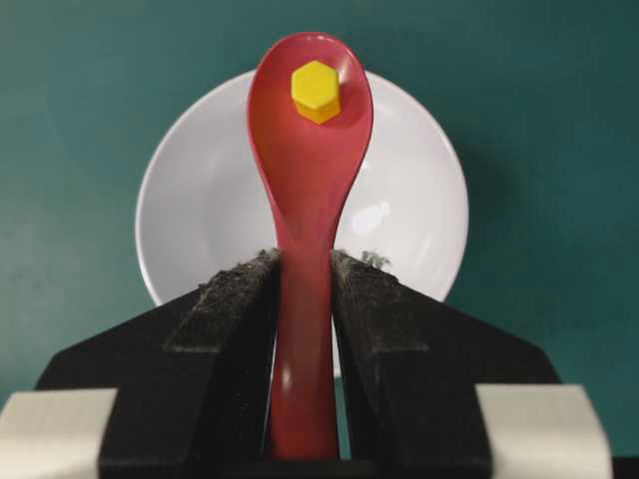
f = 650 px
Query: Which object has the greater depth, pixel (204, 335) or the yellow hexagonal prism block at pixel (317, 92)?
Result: yellow hexagonal prism block at pixel (317, 92)
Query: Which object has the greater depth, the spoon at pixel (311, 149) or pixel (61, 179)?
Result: pixel (61, 179)
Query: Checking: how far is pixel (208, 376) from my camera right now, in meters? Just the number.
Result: 0.085
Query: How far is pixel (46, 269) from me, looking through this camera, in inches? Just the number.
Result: 14.9
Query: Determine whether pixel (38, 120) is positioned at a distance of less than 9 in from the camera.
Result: No
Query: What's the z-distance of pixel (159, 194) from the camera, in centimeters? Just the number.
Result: 31.6
